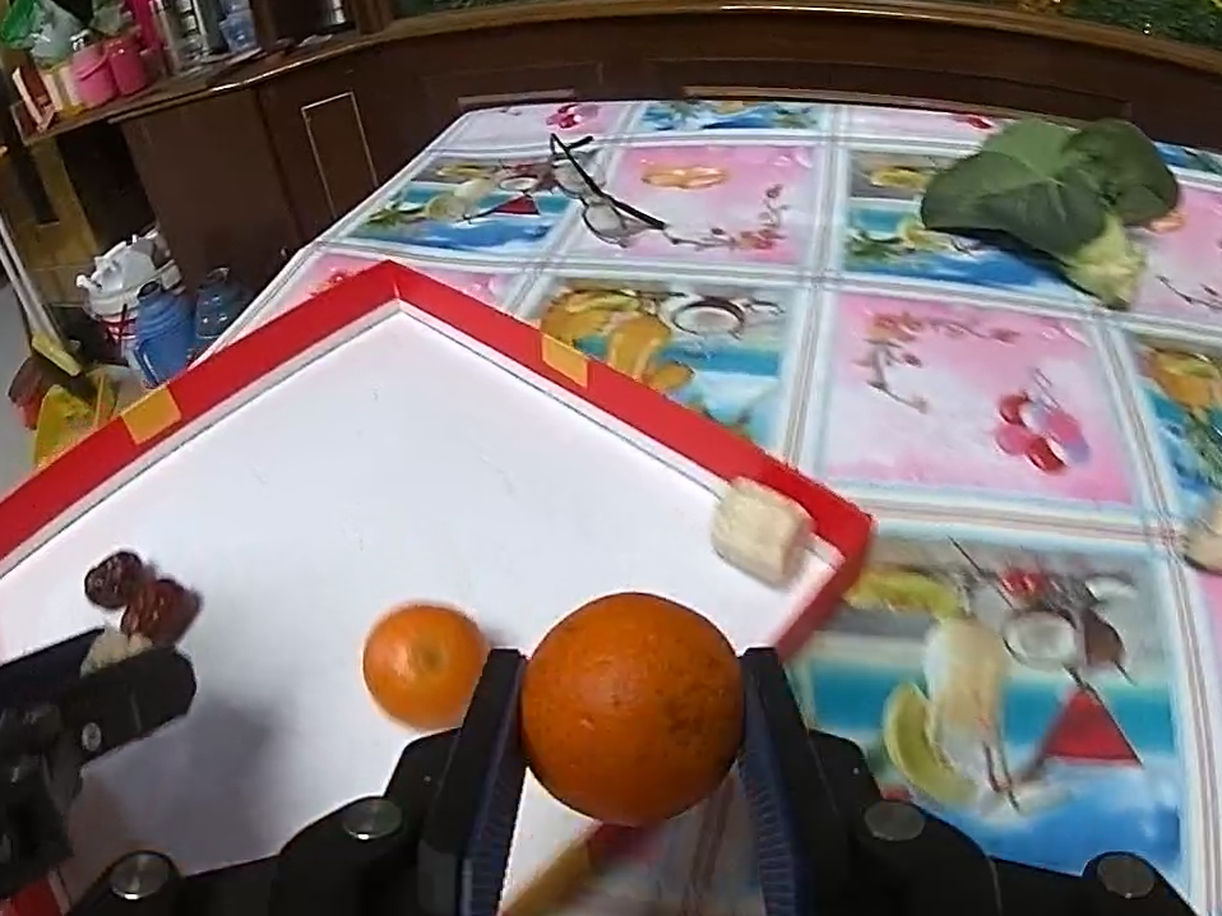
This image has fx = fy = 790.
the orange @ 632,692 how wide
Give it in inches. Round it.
1 in.
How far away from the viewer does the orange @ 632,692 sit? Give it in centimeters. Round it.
10 cm.
